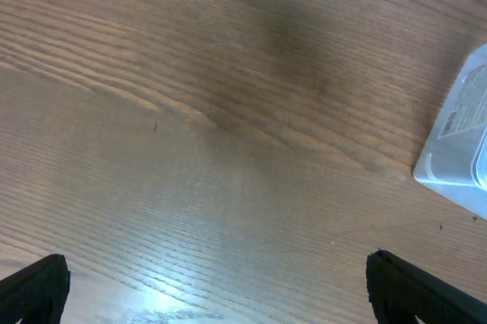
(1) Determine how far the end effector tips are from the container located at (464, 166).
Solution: 9.5 inches in a straight line.
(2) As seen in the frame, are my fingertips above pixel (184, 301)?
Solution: Yes.
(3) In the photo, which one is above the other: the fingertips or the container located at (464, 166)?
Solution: In the photo, the container located at (464, 166) is above the fingertips.
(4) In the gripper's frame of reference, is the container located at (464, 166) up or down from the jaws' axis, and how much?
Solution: Shift 1.4 inches down.
